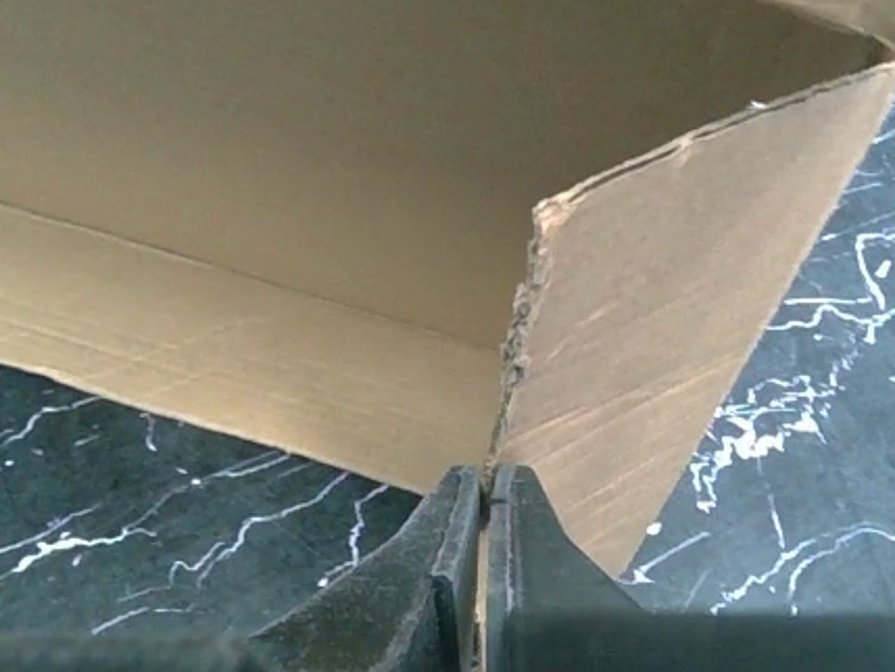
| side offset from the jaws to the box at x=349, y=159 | Left by 0.038 m |
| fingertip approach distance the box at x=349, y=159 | 0.112 m |
